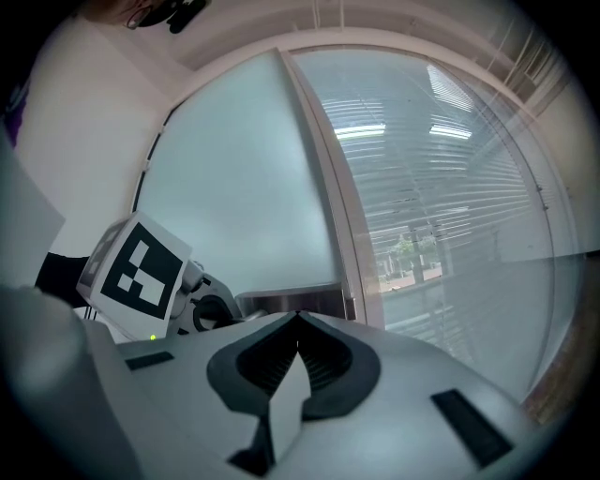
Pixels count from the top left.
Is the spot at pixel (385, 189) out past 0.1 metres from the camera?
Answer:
yes
